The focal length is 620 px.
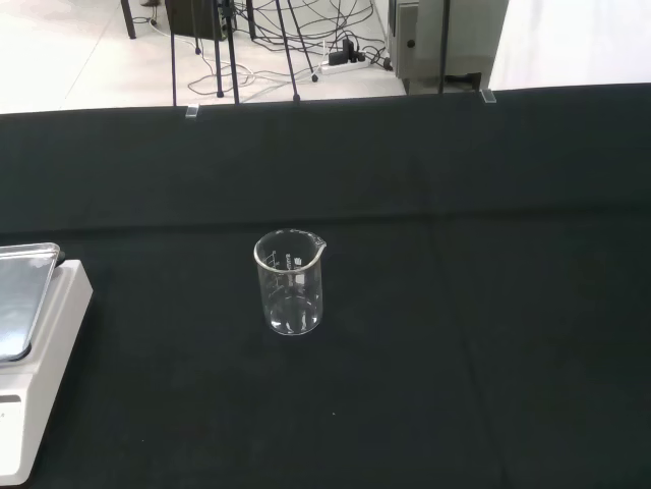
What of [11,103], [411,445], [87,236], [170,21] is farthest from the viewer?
[170,21]

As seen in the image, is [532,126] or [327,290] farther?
[532,126]

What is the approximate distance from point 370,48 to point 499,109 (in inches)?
83.69

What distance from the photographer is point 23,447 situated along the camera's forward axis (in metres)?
0.527

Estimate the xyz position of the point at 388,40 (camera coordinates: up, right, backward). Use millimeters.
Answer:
(912, 264, -2773)

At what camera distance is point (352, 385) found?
610 millimetres

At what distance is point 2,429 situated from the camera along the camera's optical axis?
0.530 m

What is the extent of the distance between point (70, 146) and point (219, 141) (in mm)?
226

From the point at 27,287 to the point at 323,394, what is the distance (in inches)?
12.05

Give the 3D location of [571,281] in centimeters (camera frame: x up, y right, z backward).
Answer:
(-4.1, 27.6, -71.2)

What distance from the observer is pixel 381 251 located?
2.491 ft

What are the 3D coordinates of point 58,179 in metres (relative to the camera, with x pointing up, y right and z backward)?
(0.094, -0.384, -0.891)

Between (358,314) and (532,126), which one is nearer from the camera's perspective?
(358,314)

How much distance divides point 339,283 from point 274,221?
0.144 meters

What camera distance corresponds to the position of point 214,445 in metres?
0.565

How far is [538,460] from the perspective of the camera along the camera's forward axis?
54.5 centimetres

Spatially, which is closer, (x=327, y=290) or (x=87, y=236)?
(x=327, y=290)

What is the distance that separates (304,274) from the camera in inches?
23.88

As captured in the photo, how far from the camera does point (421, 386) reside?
1.991 feet

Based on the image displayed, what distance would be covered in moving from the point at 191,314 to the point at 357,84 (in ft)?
7.311

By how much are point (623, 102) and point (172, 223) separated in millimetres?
742

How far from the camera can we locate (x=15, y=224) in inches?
32.06

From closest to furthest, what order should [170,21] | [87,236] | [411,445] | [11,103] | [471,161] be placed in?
[411,445]
[87,236]
[471,161]
[11,103]
[170,21]
